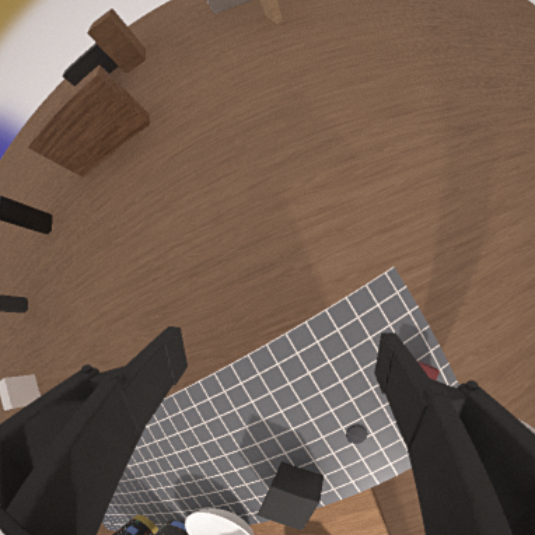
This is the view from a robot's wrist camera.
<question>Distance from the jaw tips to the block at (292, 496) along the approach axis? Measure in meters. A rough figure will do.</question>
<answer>0.02</answer>
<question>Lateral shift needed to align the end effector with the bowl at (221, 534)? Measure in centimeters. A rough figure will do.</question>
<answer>9 left</answer>
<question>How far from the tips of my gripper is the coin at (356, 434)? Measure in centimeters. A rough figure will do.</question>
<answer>18</answer>
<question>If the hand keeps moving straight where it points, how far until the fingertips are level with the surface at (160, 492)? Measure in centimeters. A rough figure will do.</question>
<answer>5</answer>
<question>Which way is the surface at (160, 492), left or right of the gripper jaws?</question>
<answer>left</answer>
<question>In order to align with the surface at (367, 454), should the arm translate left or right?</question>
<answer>right</answer>
